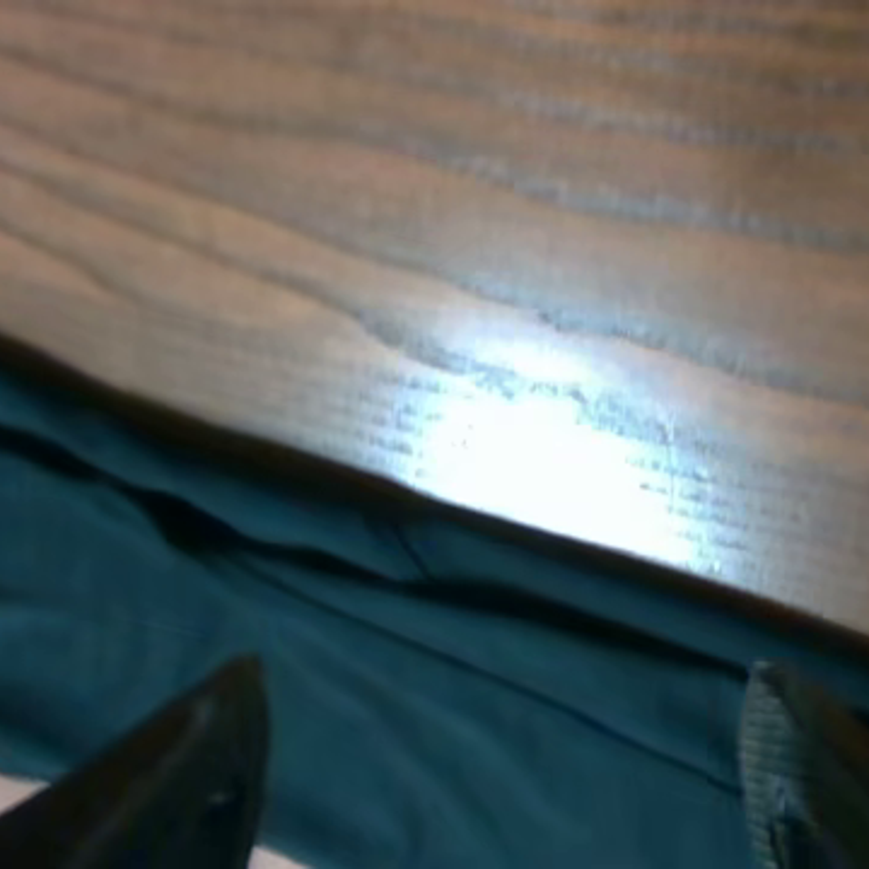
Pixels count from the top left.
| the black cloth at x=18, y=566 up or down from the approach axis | down |
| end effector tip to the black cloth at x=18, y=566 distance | 9 inches |
